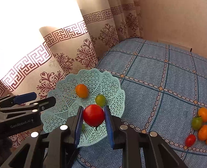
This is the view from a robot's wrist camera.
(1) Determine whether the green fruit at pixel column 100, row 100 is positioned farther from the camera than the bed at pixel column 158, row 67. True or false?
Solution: false
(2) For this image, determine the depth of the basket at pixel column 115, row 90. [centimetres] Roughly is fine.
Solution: 24 centimetres, roughly.
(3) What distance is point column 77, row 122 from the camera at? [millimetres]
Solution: 86 millimetres or so.
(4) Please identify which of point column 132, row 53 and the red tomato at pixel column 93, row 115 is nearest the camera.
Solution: The red tomato at pixel column 93, row 115, I think.
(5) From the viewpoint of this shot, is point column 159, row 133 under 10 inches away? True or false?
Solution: true
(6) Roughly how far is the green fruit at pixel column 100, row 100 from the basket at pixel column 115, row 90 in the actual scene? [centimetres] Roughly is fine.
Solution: Close to 4 centimetres.
